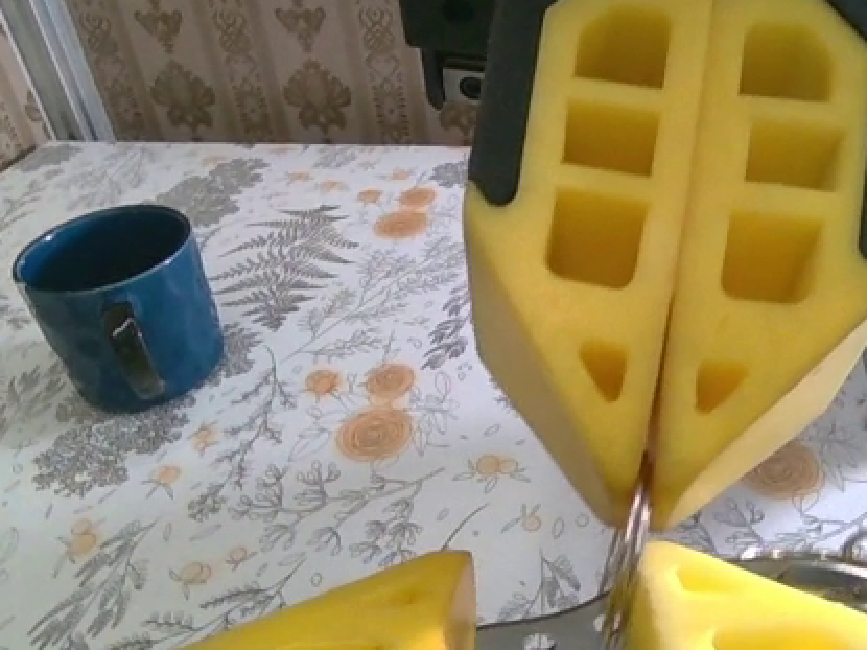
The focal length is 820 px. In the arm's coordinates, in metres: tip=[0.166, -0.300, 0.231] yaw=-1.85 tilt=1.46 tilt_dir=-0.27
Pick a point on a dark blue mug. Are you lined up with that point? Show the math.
Dark blue mug: pixel (134, 295)
Spot straight below the gripper: below the picture
Error right in the picture ≈ -0.210 m
Error up in the picture ≈ 0.277 m
Picture right, in the arm's axes = (cos(yaw), sin(yaw)) = (cos(-1.85), sin(-1.85)) = (-0.276, -0.961)
Picture up, in the arm's axes = (-sin(yaw), cos(yaw)) = (0.961, -0.276)
Move = error right * picture right + error up * picture up = -0.210 * (-0.276, -0.961) + 0.277 * (0.961, -0.276) = (0.324, 0.125) m
Target = tip + move = (0.166, -0.300) + (0.324, 0.125) = (0.490, -0.175) m
Distance to move = sqrt(0.324^2 + 0.125^2) = 0.347 m
Lined up (within 0.02 m)? 0.347 >= 0.02, so no
